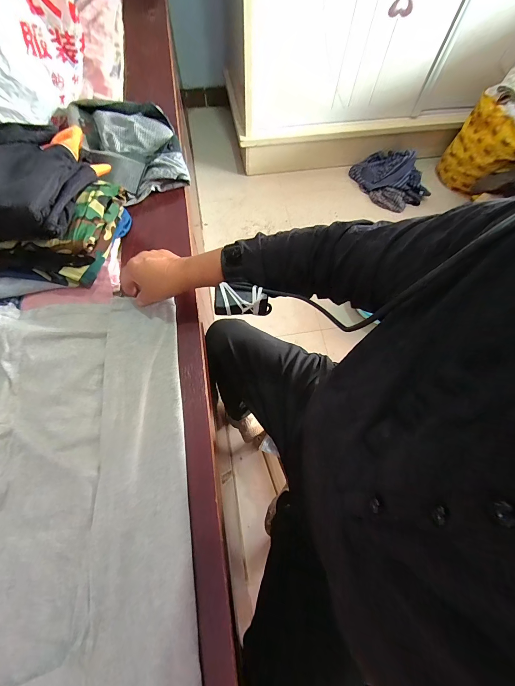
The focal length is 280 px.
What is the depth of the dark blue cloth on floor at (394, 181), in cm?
155.3
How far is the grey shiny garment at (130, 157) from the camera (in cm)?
53.1
